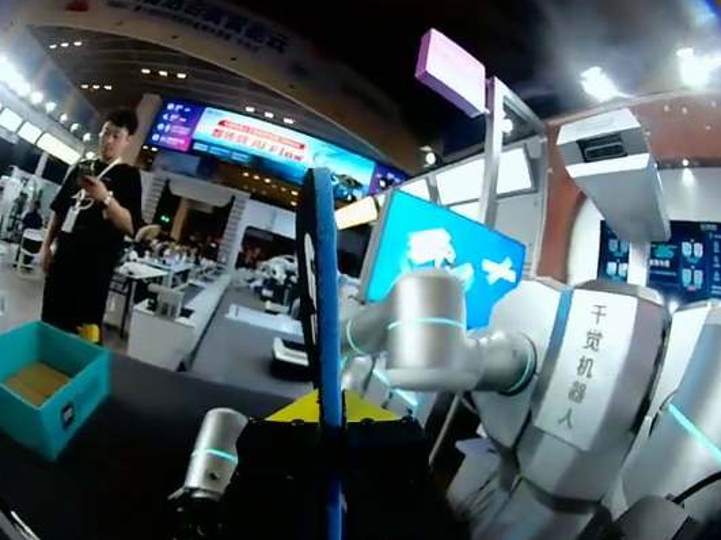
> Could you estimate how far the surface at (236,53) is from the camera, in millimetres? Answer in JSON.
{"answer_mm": 3814}
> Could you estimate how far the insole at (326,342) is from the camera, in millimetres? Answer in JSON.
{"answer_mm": 88}
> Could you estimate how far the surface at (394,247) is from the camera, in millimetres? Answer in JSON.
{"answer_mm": 1612}
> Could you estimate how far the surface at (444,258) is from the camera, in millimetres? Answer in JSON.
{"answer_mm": 1667}
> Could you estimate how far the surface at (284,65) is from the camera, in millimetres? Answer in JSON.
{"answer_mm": 4251}
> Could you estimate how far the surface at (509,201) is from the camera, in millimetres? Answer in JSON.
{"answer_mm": 2854}
